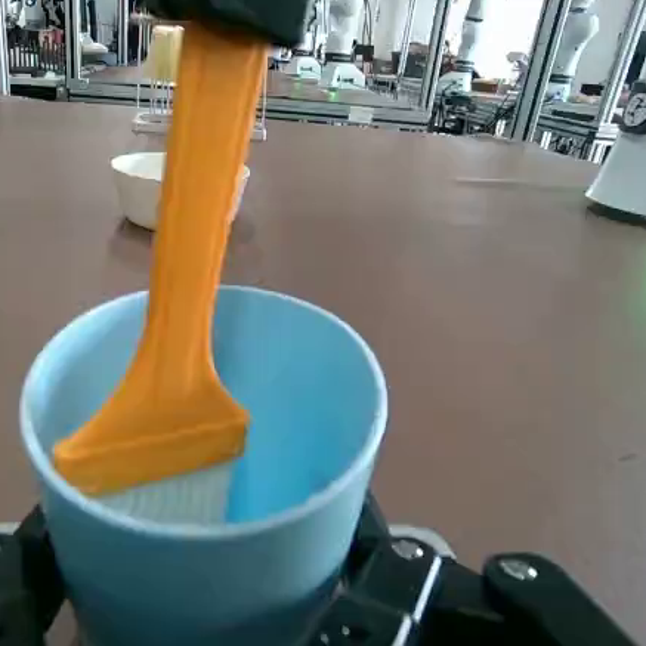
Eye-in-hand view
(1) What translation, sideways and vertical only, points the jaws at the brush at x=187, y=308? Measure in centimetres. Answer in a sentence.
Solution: Go 0.1 cm left and 5.6 cm up.
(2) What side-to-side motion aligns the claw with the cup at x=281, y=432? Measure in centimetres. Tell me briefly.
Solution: Best guess: 1.7 cm right.
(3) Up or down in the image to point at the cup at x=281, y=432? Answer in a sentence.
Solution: It has to go up to point at the cup at x=281, y=432.
